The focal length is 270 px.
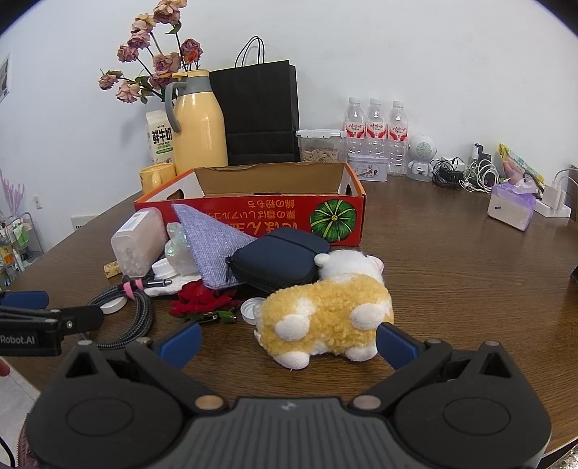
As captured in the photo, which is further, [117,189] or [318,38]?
[117,189]

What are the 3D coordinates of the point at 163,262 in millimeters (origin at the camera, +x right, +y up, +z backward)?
(-141, -2, -277)

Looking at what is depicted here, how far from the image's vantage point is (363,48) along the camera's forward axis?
57.9cm

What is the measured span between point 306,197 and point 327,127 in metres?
0.529

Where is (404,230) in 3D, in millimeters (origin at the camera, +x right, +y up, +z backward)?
(181, 47, -397)

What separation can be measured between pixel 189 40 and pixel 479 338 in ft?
2.747

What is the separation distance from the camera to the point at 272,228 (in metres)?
0.349

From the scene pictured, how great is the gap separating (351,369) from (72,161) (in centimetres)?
144.9

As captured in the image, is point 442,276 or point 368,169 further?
point 368,169

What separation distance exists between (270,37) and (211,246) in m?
0.754

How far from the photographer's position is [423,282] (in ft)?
0.909

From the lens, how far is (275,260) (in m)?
0.234

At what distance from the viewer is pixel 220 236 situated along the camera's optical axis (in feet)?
0.842

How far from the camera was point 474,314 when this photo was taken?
0.224 m

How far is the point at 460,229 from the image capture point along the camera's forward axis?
15.67 inches

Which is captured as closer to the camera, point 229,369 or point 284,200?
point 229,369

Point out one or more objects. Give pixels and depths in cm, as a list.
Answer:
- snack container (322, 144): 64.1 cm
- open red cardboard box (253, 217): 34.2 cm
- tissue pack (511, 206): 40.0 cm

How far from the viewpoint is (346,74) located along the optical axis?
0.634 m
